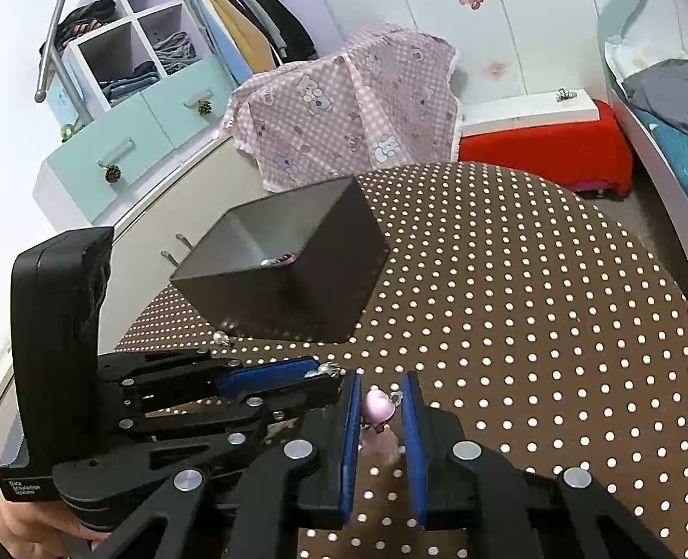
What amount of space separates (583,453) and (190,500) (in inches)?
5.58

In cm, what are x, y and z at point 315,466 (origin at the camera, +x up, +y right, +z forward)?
(-4.0, -0.7, 7.0)

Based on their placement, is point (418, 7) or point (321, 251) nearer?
point (321, 251)

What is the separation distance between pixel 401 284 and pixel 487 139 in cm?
119.3

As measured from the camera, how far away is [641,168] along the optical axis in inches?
42.34

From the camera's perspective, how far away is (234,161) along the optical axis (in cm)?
108.9

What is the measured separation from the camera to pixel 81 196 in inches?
30.01

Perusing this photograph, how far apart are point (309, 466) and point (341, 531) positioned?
0.097 metres

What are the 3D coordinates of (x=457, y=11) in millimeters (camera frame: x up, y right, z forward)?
(1124, 435, 1139)

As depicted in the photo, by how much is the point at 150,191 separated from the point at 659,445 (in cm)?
115.1

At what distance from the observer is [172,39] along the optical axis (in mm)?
987

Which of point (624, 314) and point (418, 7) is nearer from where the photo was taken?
point (624, 314)

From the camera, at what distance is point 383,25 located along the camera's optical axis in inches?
50.69

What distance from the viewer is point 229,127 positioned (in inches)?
41.61

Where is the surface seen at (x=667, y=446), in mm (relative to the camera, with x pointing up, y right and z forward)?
(-68, 130, 89)

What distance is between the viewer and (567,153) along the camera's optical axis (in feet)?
3.526

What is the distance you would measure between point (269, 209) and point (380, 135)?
0.703m

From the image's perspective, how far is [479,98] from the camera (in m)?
1.383

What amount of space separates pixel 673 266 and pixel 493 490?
124.7 centimetres

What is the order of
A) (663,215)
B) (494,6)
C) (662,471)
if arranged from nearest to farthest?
(662,471) → (663,215) → (494,6)

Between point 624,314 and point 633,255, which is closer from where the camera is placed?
point 624,314

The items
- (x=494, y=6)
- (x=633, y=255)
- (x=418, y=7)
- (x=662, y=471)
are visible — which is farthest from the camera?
(x=418, y=7)

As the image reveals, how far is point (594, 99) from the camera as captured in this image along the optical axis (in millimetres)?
1104
